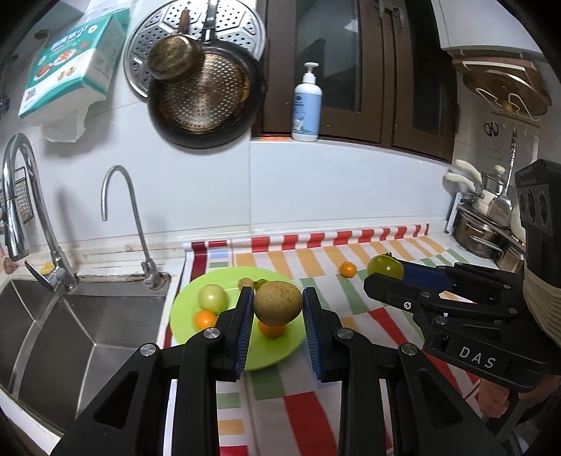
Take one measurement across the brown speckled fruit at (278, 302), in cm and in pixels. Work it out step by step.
True size ≈ 2.4 cm
Opposite edges: (278, 281), (278, 326)
Apparent size = 326 - 281 = 45 px
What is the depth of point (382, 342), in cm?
27.4
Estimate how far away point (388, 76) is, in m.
0.421
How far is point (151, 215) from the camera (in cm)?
41.8
